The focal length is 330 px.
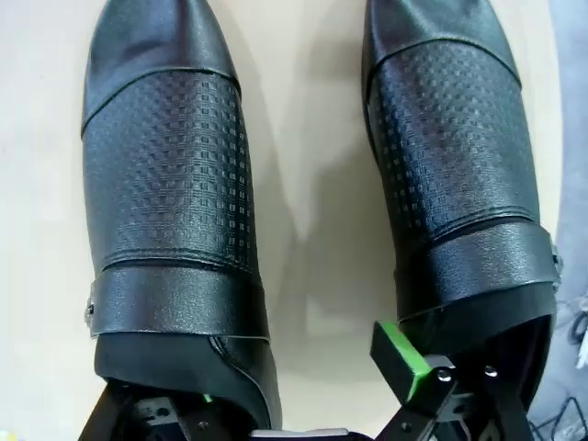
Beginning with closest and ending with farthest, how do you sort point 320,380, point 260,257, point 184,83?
point 184,83, point 260,257, point 320,380

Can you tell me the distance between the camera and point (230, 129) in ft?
0.422

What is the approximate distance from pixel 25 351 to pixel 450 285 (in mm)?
331

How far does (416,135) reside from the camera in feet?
0.406

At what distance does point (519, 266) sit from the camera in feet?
0.320

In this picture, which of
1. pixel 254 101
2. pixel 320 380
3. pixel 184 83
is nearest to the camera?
pixel 184 83

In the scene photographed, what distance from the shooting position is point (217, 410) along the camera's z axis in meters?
0.086

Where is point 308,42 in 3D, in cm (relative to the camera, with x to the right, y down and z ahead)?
(0.7, -9.3, 15.2)

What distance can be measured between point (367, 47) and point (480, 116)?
6.1 centimetres

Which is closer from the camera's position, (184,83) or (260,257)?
(184,83)

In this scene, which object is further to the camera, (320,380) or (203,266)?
(320,380)

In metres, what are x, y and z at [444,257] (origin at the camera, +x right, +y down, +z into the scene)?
(0.054, 0.011, 0.112)

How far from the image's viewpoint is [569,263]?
122.6 centimetres

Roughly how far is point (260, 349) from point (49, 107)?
0.608ft

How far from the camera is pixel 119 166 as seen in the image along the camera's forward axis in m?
0.117

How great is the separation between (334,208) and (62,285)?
19.4 cm

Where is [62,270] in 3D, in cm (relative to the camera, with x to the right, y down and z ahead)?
(-15.9, 3.0, 19.1)

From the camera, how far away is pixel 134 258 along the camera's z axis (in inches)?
4.14

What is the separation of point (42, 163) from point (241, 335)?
0.174m

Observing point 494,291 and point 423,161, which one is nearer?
point 494,291

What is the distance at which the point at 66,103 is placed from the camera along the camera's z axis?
15.6 centimetres

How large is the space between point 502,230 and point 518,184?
0.024 meters

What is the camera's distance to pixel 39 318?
0.204 metres
